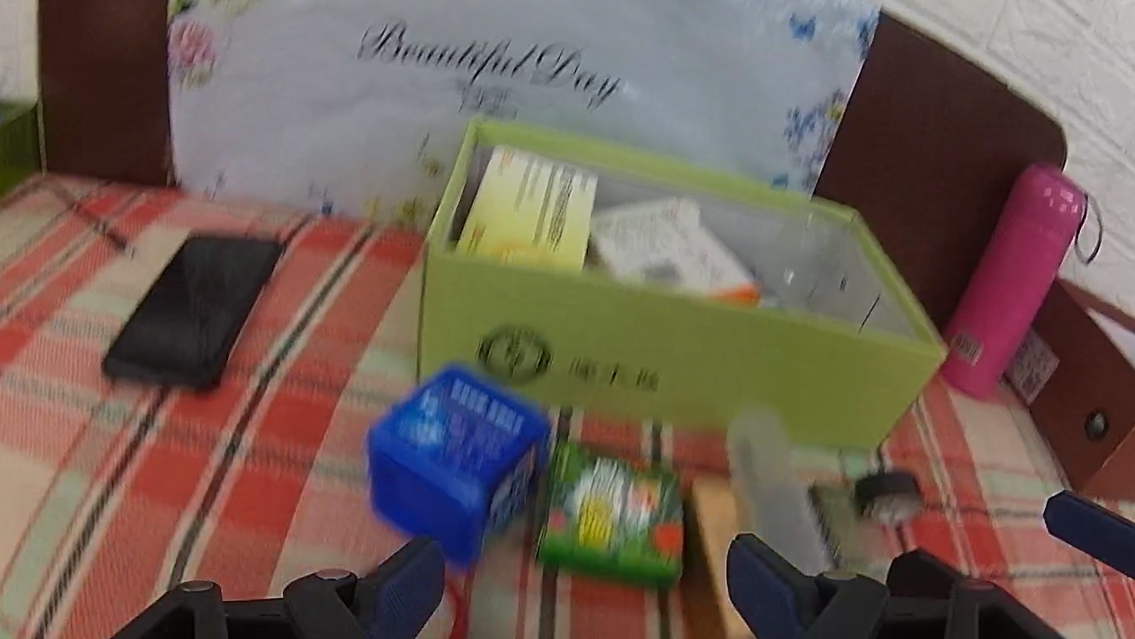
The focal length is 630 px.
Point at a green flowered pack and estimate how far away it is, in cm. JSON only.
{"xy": [611, 514], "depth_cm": 26.3}
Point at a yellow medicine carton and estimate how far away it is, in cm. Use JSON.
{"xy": [531, 211], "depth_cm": 33.6}
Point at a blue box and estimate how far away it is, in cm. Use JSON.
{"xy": [460, 455], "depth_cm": 22.3}
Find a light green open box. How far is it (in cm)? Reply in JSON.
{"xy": [679, 337], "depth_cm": 29.3}
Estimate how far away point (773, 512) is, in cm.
26.1
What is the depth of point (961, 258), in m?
0.442
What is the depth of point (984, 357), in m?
0.429
